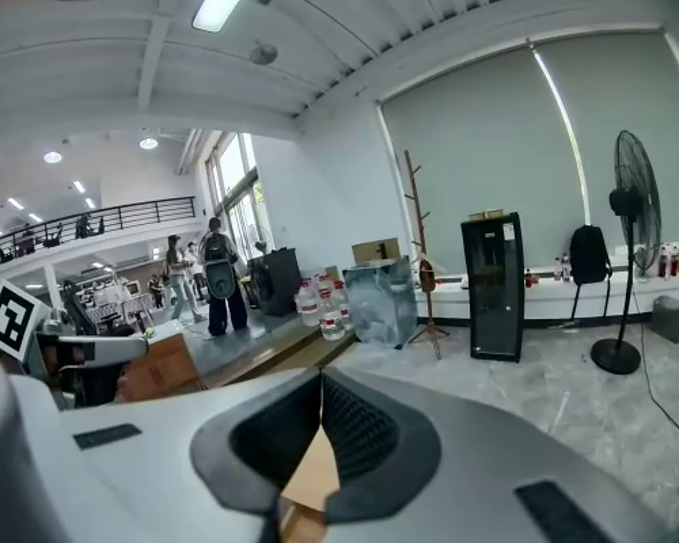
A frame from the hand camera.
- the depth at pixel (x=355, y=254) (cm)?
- ~253 centimeters
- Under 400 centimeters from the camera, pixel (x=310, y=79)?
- yes
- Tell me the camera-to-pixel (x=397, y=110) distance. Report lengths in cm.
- ~193 centimeters
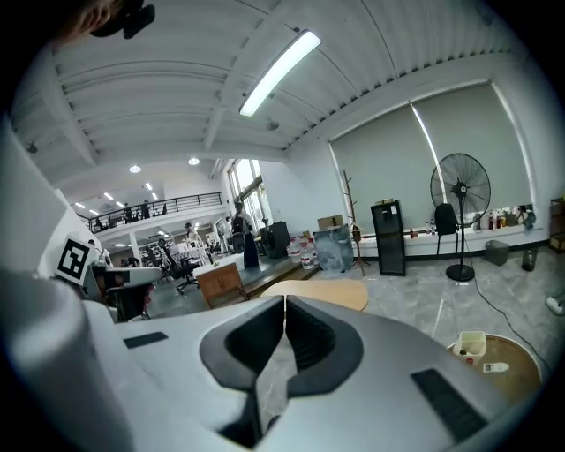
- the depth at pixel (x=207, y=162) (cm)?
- ~663 centimeters
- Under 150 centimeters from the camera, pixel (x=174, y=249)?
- no
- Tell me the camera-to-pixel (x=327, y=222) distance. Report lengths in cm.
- ~280 centimeters
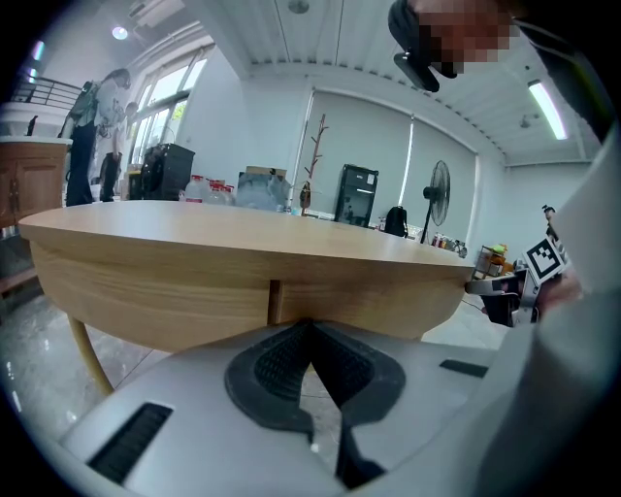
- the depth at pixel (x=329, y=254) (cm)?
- ~8 centimeters
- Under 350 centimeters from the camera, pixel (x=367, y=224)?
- yes
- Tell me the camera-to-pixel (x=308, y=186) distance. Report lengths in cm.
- ~164 centimeters
